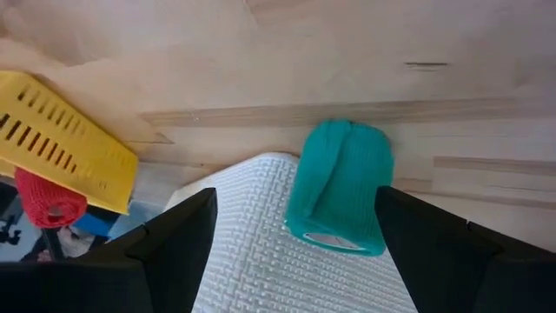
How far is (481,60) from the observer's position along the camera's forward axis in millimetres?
88

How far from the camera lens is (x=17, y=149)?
18.0 centimetres

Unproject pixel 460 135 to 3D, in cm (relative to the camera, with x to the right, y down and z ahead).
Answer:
(8.0, -0.9, 12.2)

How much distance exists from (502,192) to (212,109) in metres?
0.17

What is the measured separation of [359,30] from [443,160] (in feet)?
0.29

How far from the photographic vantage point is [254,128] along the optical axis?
0.554 ft

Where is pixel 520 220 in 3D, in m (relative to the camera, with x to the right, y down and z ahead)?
(0.154, 0.040, 0.175)

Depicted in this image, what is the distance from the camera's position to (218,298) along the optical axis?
136 mm

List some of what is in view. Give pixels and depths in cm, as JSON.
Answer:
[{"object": "white bin", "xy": [261, 248], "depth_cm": 14.9}, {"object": "teal bandage roll", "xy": [336, 186], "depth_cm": 12.6}]

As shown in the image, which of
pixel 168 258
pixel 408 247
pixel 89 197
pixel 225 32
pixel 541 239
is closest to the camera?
pixel 168 258

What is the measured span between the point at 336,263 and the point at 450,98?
112 millimetres

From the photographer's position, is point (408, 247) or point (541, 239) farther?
point (541, 239)

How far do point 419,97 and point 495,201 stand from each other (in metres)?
0.10

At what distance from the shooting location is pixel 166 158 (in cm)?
27.4

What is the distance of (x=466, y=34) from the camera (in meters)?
0.08

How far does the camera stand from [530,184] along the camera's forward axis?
0.14 m

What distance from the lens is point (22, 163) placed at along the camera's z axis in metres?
0.18

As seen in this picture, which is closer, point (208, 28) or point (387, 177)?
point (208, 28)
